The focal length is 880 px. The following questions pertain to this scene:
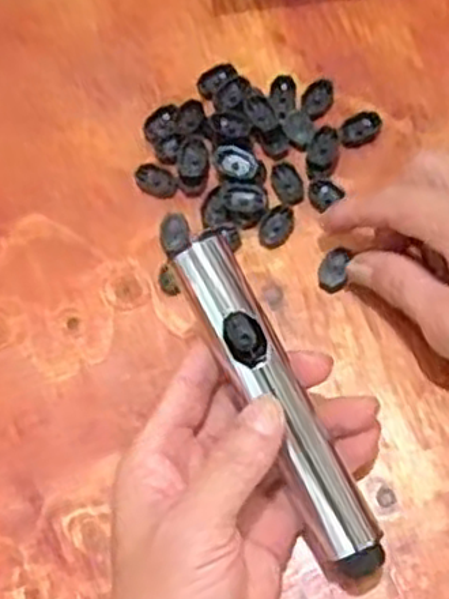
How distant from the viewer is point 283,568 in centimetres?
36.9

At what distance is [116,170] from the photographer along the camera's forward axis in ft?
1.510

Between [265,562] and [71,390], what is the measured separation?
0.416ft

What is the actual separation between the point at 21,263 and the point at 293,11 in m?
0.203

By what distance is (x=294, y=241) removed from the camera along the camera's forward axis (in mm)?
442

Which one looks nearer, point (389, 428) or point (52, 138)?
point (389, 428)

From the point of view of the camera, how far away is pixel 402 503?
38.9 centimetres

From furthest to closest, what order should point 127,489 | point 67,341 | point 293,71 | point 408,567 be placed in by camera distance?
1. point 293,71
2. point 67,341
3. point 408,567
4. point 127,489

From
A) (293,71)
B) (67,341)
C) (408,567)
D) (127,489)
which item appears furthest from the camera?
(293,71)

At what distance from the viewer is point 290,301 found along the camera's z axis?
0.430 metres

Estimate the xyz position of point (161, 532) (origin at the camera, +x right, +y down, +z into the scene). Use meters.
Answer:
(-0.023, 0.087, 0.323)

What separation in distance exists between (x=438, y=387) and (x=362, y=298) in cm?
5.5

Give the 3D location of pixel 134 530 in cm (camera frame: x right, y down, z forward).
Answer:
(-3.5, 8.8, 33.3)

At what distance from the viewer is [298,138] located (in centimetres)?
45.9

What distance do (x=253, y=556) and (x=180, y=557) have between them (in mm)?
54

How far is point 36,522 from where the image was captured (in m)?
0.397

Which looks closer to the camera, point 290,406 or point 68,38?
point 290,406

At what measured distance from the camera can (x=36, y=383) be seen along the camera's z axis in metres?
0.423

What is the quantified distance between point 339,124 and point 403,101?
0.035m

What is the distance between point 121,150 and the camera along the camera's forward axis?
0.465 meters

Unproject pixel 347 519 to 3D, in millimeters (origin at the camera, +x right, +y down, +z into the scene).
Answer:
(50, 90, 355)

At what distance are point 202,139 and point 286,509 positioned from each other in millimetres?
194

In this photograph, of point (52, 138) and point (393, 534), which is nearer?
point (393, 534)
